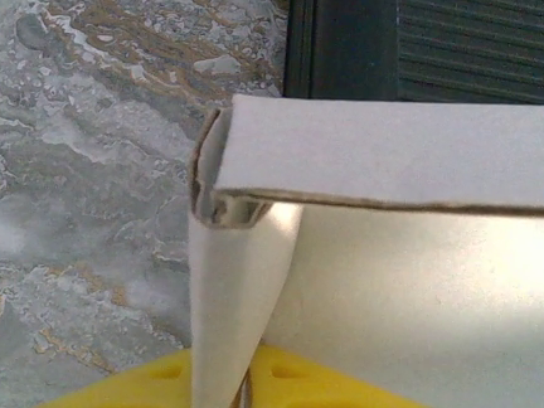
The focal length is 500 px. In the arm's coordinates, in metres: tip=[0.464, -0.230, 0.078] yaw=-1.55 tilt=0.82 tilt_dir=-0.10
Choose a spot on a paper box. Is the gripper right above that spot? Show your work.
Paper box: pixel (412, 151)
Going straight down, the gripper lands at: (198, 376)
Error right in the picture ≈ 0.015 m
Error up in the picture ≈ 0.024 m
Picture right, in the arm's axes = (cos(yaw), sin(yaw)) = (cos(-1.55), sin(-1.55)) = (0.021, -1.000)
Picture up, in the arm's axes = (-sin(yaw), cos(yaw)) = (1.000, 0.021)
Move = error right × picture right + error up × picture up = 0.015 × (0.021, -1.000) + 0.024 × (1.000, 0.021) = (0.024, -0.014) m
New position = tip + move = (0.464, -0.230) + (0.024, -0.014) = (0.488, -0.244) m
Length of the move = √(0.024² + (-0.014)²) = 0.028 m
Lined up (within 0.02 m)? 0.028 ≥ 0.02, so no
